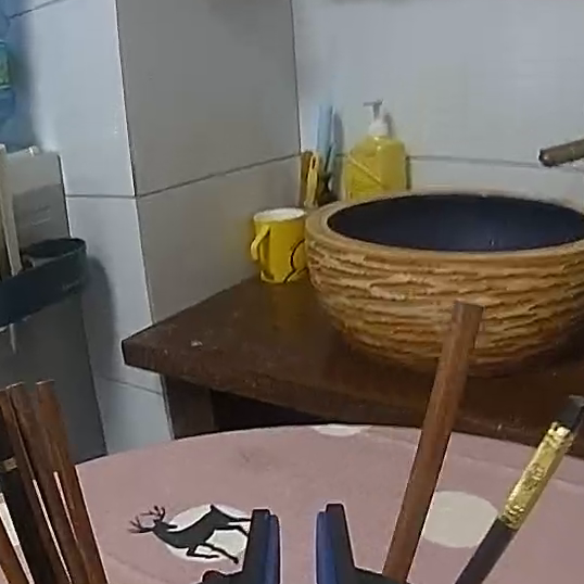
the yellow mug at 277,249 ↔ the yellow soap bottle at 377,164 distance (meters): 0.208
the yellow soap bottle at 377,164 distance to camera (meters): 1.014
